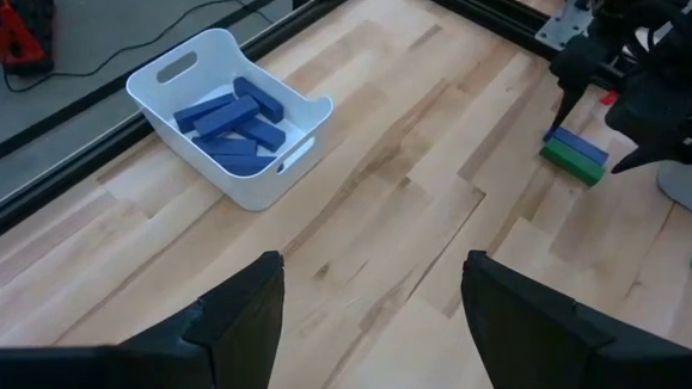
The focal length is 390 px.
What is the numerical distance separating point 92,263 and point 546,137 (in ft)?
1.797

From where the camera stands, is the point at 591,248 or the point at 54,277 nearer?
the point at 54,277

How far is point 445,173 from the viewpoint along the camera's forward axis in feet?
1.544

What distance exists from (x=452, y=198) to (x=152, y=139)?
36.6 cm

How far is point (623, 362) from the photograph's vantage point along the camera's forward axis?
53mm

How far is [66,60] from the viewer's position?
1.696 meters

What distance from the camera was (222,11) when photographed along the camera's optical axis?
6.427ft

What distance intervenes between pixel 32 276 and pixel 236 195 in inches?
8.36

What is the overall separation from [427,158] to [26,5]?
74.01 inches

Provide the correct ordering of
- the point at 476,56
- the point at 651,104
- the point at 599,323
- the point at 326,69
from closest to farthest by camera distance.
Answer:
the point at 599,323
the point at 651,104
the point at 326,69
the point at 476,56

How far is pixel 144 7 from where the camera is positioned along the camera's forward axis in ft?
6.321

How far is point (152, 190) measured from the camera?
0.429 m

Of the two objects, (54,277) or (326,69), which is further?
(326,69)

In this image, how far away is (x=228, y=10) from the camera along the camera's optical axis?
1.969 metres

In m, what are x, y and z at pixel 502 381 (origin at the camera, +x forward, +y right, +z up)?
(0.083, 0.034, -0.041)

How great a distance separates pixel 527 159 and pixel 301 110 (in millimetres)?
288

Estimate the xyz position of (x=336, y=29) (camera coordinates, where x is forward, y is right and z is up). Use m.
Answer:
(0.596, -0.015, 0.254)

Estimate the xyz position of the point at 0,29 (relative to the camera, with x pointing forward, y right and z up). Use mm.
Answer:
(1432, -1302, 624)

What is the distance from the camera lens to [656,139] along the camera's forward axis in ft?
1.133

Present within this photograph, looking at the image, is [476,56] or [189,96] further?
[476,56]

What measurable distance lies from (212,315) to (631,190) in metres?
0.556

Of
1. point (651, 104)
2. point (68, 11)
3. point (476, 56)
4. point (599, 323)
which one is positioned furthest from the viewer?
point (68, 11)

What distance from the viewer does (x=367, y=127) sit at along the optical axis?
1.638ft
